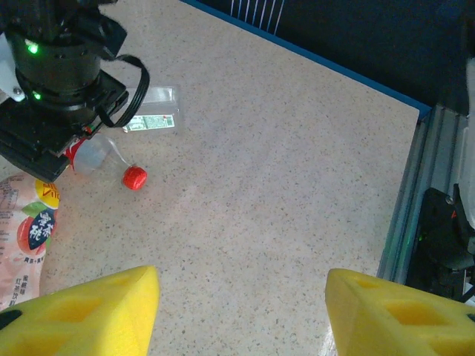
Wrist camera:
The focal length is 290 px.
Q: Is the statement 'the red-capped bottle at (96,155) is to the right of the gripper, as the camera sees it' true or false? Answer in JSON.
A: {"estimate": "false"}
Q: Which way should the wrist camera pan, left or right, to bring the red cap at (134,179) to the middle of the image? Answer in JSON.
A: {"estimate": "left"}
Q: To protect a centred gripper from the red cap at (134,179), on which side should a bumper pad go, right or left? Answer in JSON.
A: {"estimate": "left"}
